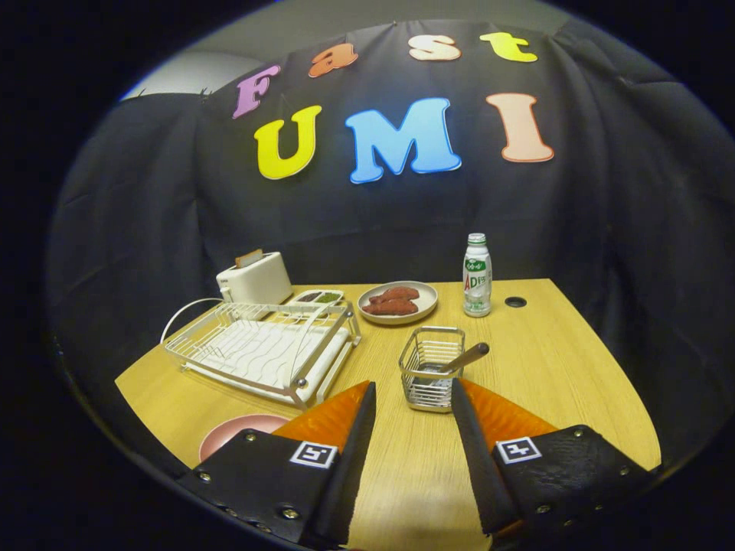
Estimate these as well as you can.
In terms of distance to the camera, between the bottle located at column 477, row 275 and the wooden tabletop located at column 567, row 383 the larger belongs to the bottle.
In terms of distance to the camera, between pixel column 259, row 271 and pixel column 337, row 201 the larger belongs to pixel column 337, row 201.
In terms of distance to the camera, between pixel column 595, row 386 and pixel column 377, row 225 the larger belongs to pixel column 377, row 225.
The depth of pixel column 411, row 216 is 73.3 centimetres.
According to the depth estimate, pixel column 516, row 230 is 62.8 centimetres from the camera.
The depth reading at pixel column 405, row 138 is 65.4 centimetres.
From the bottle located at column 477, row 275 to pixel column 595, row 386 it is 33.4 centimetres.
